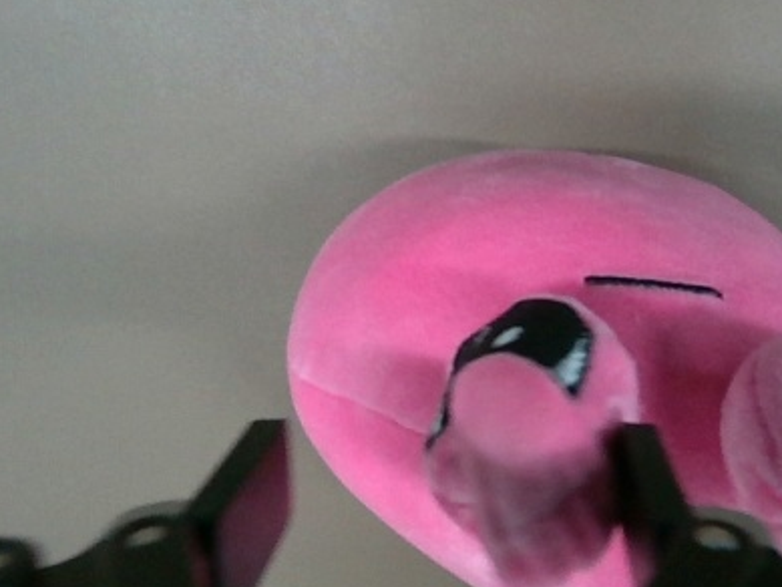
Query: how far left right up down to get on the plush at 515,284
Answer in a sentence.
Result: Aligning the claw with the plush at 515,284 in the end effector's frame takes 1.4 cm right and 3.4 cm up.
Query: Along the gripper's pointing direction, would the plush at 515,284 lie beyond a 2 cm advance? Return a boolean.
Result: True
